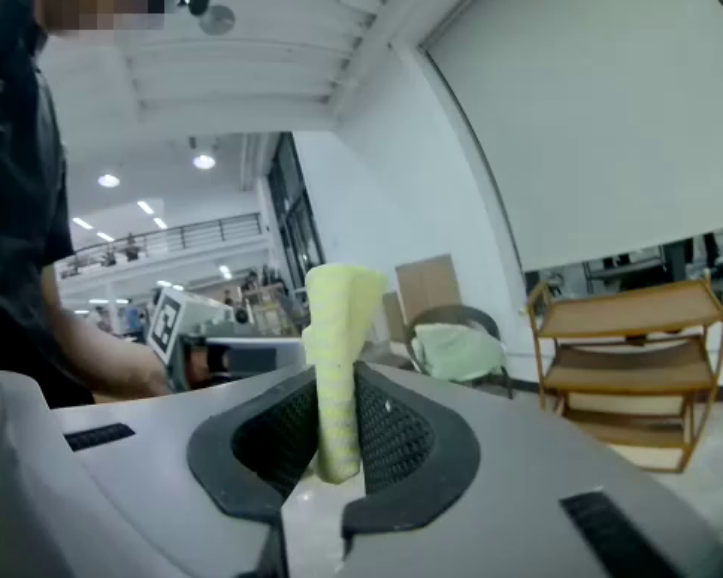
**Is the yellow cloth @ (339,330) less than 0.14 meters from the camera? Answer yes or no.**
Yes.

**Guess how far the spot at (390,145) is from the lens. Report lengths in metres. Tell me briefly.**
Somewhere near 1.47 meters.

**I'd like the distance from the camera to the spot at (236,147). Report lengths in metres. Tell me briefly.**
Approximately 2.89 meters.

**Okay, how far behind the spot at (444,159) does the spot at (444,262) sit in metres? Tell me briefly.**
Something like 0.28 meters.

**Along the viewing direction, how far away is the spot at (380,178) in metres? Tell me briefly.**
That's 1.67 meters.

